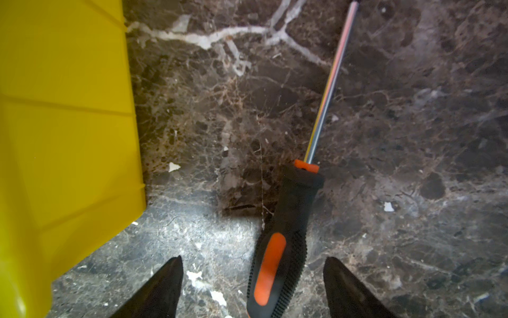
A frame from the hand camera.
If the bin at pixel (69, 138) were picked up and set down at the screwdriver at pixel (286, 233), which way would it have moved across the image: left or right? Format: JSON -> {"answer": "right"}
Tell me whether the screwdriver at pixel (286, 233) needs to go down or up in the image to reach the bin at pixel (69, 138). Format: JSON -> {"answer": "up"}
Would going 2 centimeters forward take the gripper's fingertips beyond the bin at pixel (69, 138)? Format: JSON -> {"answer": true}
